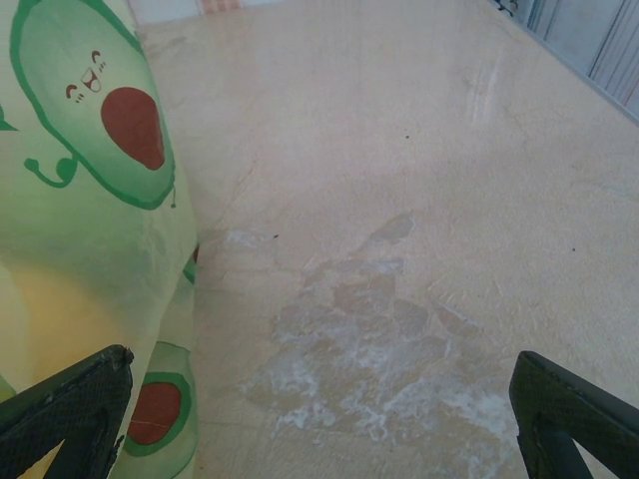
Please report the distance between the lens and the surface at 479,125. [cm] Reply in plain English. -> The surface at 479,125 sits 24.4 cm from the camera.
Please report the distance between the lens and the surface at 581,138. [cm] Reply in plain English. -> The surface at 581,138 sits 22.8 cm from the camera.
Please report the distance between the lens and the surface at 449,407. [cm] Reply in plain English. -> The surface at 449,407 sits 14.3 cm from the camera.
